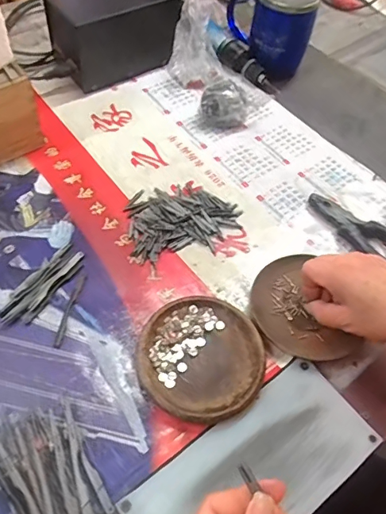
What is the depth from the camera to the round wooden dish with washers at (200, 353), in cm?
40.8
